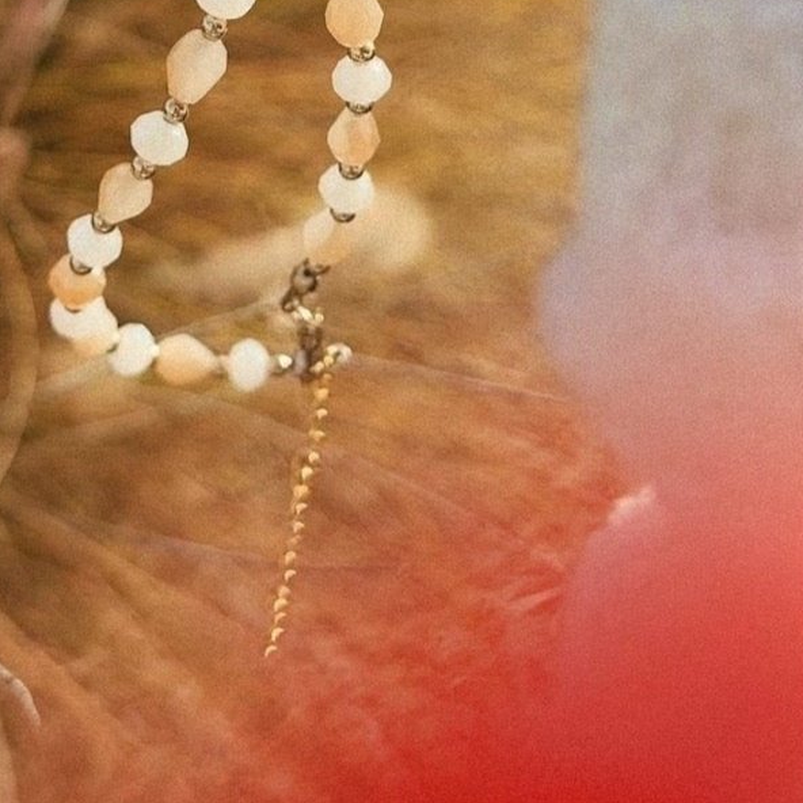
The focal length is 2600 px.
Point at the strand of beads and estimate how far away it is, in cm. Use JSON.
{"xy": [231, 0], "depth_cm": 33.1}
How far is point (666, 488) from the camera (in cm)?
31.3
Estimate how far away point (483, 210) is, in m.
0.371
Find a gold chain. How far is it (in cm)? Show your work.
Pixel: (309, 460)
Endpoints: (274, 654), (320, 270)
Apparent span = √((320 - 274)² + (654 - 270)²) = 387 px
True span ≈ 5.3 cm
Depth = focal length · true span / apparent span = 2600 · 5.3 / 387 = 35.6 cm
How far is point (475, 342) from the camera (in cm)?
37.1
